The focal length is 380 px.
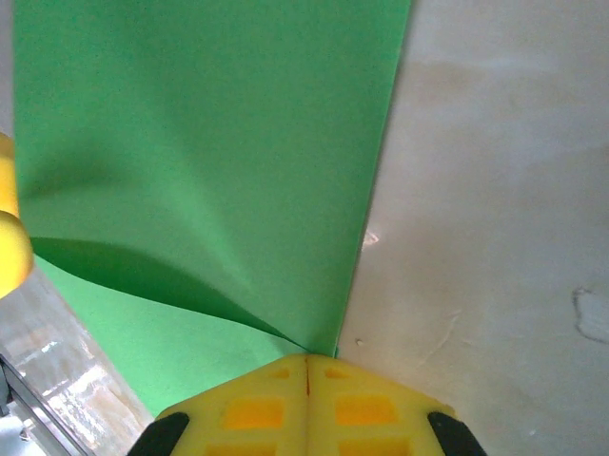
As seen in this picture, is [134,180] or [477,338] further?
[134,180]

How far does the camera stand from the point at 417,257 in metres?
0.068

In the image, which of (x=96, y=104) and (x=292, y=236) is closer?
(x=292, y=236)

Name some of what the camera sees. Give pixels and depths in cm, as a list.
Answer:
- paper (191,142): 9.0 cm

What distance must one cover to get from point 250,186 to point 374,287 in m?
0.035

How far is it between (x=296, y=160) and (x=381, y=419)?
5.2 centimetres

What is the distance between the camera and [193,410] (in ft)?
0.211

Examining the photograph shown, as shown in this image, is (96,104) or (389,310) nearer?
(389,310)

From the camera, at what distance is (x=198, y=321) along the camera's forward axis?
0.114m

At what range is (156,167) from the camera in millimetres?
101

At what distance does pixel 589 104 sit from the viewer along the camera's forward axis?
0.156ft

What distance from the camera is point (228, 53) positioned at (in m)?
0.076

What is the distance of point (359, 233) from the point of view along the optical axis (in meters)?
0.073

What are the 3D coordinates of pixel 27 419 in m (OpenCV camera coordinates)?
(-0.231, 0.156, 0.308)

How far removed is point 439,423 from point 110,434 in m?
0.204

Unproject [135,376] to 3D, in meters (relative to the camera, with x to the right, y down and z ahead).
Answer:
(-0.071, 0.061, 0.155)

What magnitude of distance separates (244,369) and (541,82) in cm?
9.8

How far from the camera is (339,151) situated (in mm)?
70
